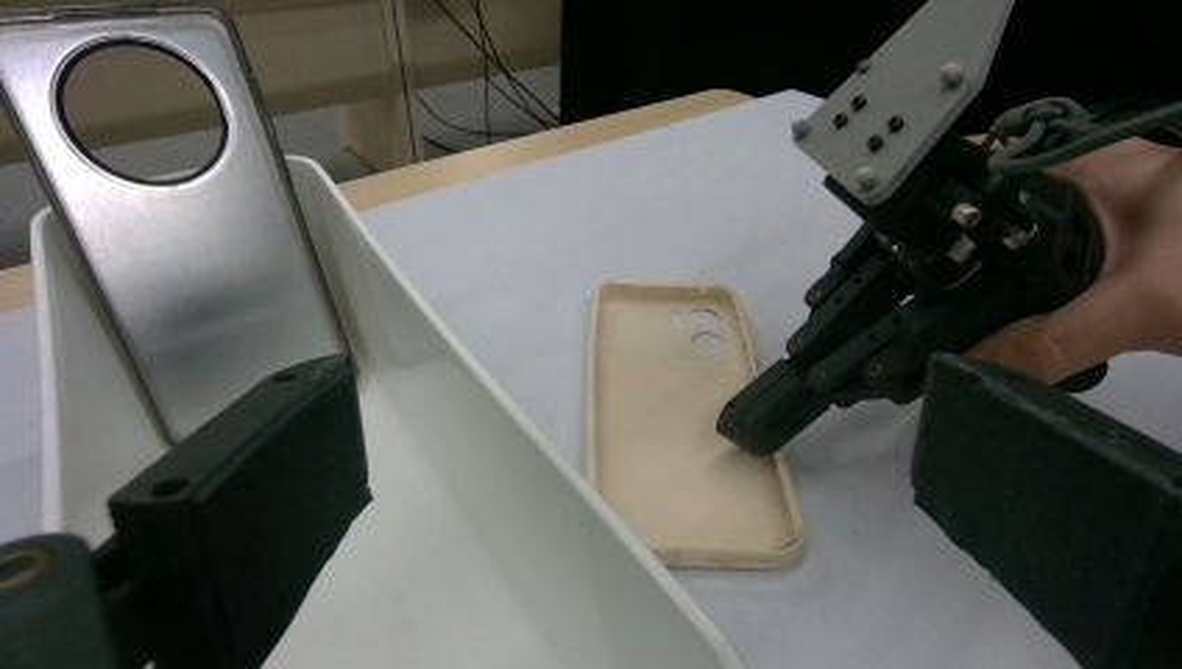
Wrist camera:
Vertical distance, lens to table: 20.8 cm
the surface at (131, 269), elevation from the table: 7.6 cm
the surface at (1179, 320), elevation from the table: 11.0 cm
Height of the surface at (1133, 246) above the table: 12.0 cm
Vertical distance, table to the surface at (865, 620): 0.0 cm
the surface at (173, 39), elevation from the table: 14.4 cm
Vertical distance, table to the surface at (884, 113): 14.9 cm
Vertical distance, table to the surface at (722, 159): 0.0 cm
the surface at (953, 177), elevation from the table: 13.6 cm
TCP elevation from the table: 13.0 cm
